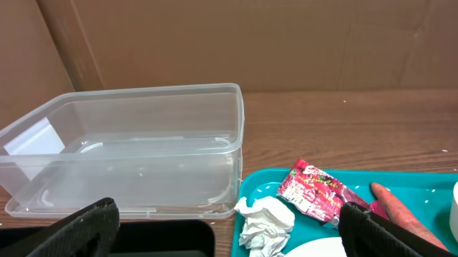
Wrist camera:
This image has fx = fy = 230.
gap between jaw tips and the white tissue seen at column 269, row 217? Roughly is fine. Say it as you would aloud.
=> seven inches
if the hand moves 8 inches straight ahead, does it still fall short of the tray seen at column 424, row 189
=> no
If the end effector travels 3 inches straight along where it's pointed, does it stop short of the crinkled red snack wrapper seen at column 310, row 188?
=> yes
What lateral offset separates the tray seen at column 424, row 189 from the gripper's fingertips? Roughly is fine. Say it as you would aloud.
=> right ten inches
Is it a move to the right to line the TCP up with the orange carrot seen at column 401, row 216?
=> yes
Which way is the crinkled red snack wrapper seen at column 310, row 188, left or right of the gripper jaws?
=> right
